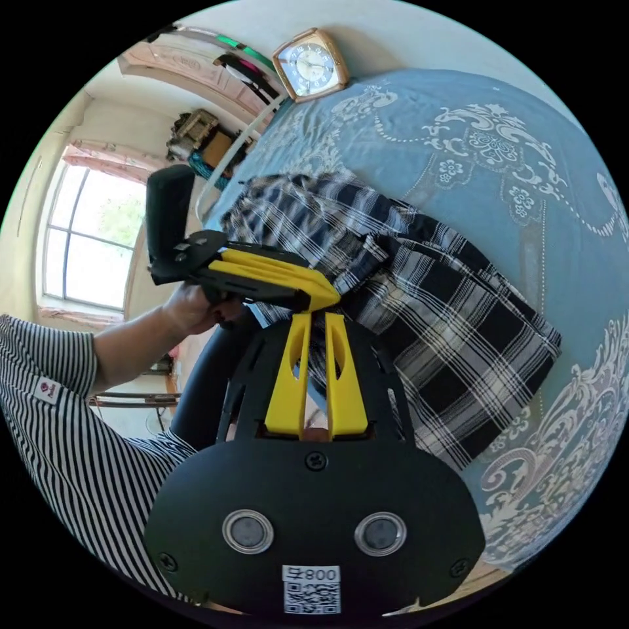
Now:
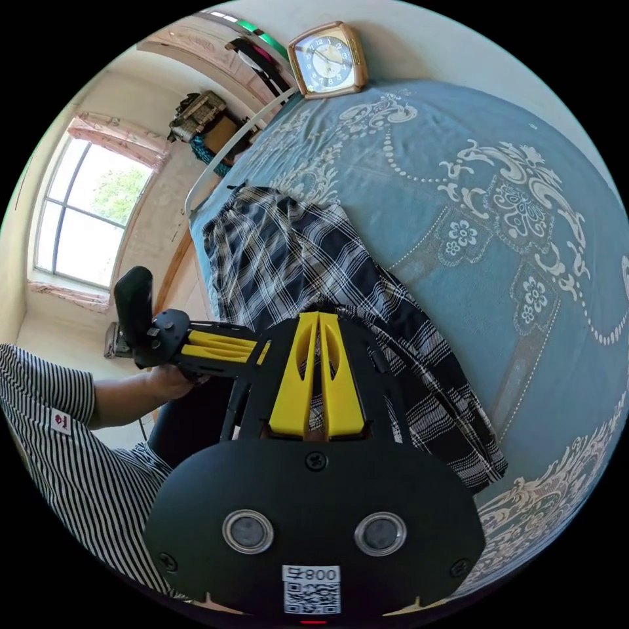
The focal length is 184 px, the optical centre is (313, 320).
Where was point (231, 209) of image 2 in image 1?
[246, 198]
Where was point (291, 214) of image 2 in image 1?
[305, 184]
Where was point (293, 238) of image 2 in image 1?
[311, 201]
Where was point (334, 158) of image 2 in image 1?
[334, 141]
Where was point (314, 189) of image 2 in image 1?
[321, 165]
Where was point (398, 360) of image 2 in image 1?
[425, 258]
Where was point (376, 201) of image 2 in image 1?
[376, 161]
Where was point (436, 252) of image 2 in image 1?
[433, 183]
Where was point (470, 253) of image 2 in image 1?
[460, 178]
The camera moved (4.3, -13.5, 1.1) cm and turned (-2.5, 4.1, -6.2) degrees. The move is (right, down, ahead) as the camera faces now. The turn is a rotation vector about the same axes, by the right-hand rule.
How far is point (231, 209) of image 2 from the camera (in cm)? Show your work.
In image 1: (246, 198)
Lens distortion: too large to triangulate
Estimated depth ≈ 54.0 cm
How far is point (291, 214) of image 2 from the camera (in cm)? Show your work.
In image 1: (305, 184)
Lens distortion: too large to triangulate
Estimated depth ≈ 38.1 cm
